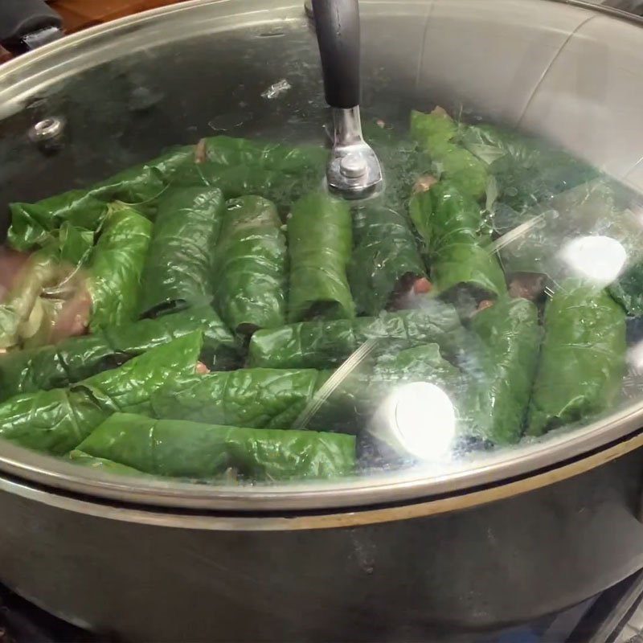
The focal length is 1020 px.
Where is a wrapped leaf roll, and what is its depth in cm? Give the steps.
Position in the image: (219, 449)
Edge pixels: (83, 442), (354, 459)
Size in the image = sqrt((354 - 83)^2 + (459 - 442)^2) = 272 px
Actual size ≈ 11.5 cm
Depth = focal length * actual size / size in the image = 1020 * 11.5 / 272 = 43.1 cm
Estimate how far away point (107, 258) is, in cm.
56.0
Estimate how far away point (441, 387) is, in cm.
43.3
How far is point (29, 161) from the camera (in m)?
0.563
